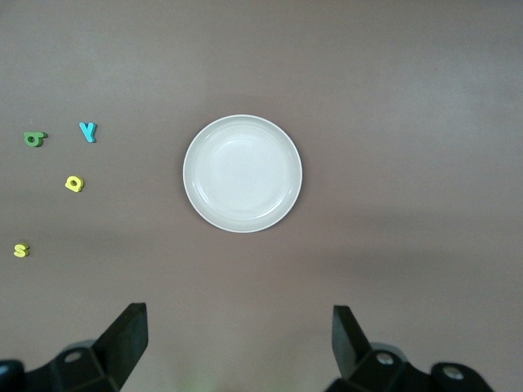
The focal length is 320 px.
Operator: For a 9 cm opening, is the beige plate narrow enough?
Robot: no
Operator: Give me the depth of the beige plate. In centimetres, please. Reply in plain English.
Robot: Depth: 54.8 cm.
